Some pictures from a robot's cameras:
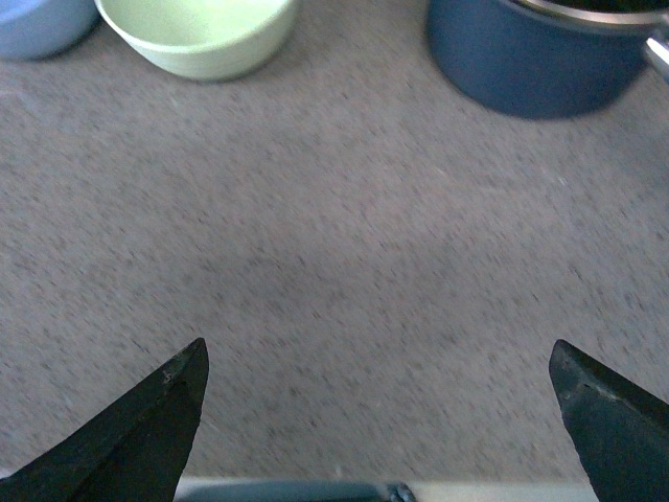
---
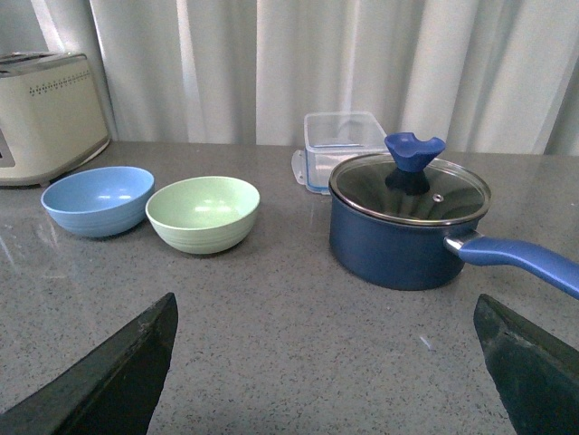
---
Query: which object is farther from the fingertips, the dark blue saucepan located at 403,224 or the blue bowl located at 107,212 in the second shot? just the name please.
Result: the blue bowl
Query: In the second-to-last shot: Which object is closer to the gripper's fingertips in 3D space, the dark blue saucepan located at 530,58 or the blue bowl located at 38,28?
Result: the dark blue saucepan
